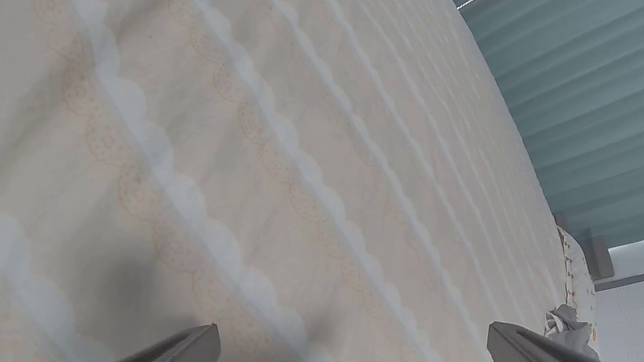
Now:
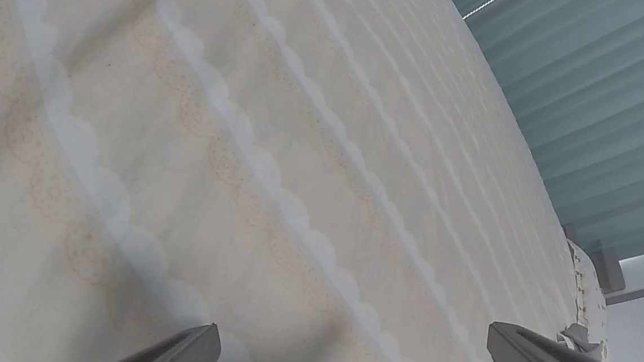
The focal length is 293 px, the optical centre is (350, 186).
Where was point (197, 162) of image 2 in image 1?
[229, 122]
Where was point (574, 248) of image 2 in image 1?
[564, 235]
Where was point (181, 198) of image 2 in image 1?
[216, 151]
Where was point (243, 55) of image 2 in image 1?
[263, 34]
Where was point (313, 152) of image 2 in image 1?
[324, 121]
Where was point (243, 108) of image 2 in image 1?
[265, 80]
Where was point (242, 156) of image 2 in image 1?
[266, 119]
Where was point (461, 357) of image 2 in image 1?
[455, 317]
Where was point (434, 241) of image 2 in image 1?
[429, 208]
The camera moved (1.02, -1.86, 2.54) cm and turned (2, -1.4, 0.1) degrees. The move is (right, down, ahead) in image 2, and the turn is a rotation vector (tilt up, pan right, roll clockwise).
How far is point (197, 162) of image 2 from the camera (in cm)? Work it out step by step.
Same point in image 1: (229, 122)
Lens distortion: too large to triangulate
Estimated depth ≈ 13.1 cm
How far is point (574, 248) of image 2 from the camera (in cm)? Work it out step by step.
Same point in image 1: (564, 235)
Lens distortion: too large to triangulate
Estimated depth ≈ 119.9 cm
